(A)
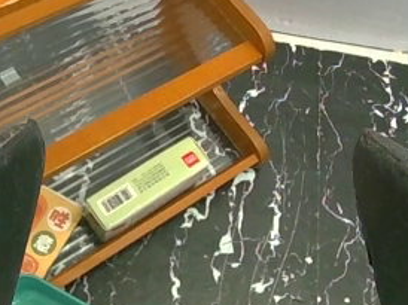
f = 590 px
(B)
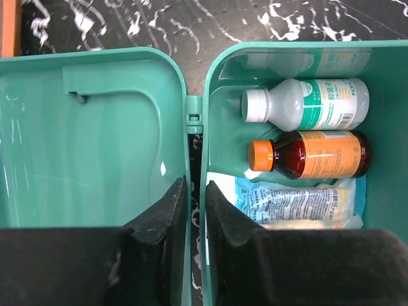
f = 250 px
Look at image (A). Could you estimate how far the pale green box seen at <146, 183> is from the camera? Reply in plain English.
The pale green box seen at <146, 183> appears at a camera distance of 20.2 inches.
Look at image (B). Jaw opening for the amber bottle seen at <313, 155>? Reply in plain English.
The amber bottle seen at <313, 155> is approximately 1.6 inches in width.
